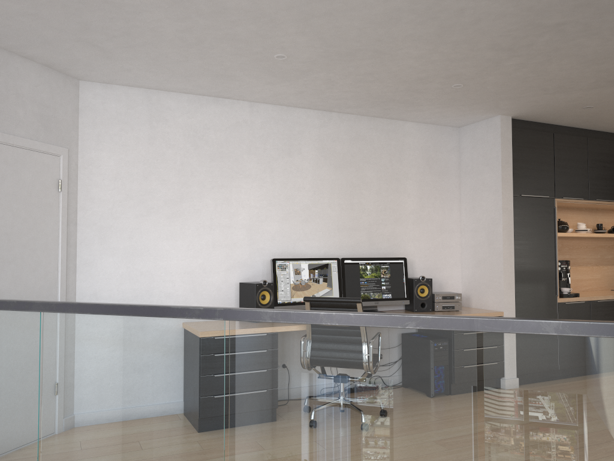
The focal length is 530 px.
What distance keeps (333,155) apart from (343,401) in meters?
3.40

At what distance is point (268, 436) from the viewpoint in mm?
2152

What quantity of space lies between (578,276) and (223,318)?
5.70 metres

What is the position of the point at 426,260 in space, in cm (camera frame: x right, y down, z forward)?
(126, 32, 559)

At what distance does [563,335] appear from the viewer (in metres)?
1.80

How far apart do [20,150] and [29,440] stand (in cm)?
202

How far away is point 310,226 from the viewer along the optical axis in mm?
5023

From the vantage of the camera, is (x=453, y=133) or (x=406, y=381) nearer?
(x=406, y=381)

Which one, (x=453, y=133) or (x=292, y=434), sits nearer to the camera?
(x=292, y=434)

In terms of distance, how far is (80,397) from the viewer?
2.48 meters

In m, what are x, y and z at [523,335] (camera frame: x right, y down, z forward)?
(0.75, 0.37, 1.85)

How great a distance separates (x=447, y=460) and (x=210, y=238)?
311cm

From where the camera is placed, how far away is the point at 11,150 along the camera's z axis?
11.8 feet

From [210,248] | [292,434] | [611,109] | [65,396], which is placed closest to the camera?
[292,434]

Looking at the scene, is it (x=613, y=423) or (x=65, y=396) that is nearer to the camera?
(x=613, y=423)

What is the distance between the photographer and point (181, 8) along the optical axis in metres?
2.97

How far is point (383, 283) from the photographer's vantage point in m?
5.16

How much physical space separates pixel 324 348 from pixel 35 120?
292 cm

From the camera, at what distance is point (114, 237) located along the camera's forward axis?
14.0ft

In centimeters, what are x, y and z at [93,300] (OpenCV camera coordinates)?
(-168, 55, 419)

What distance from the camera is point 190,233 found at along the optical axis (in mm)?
4538

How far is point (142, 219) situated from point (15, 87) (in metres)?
1.32

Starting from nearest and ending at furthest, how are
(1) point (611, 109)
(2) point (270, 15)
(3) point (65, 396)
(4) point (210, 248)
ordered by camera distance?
(3) point (65, 396) < (2) point (270, 15) < (4) point (210, 248) < (1) point (611, 109)
